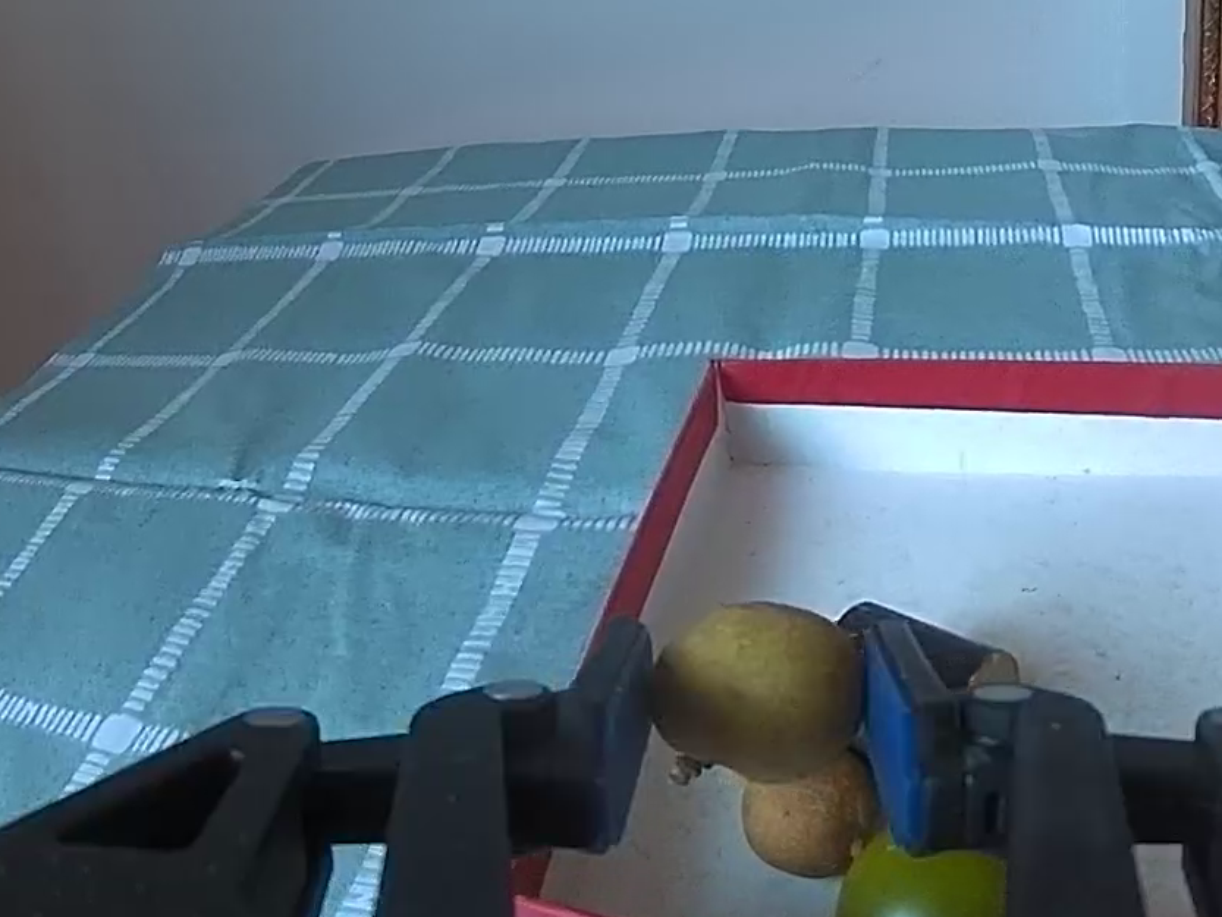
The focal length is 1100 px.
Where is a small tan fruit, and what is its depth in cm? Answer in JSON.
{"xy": [757, 690], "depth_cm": 13.2}
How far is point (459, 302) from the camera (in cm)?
45.5
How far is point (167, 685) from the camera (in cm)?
25.6
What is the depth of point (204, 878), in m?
0.064
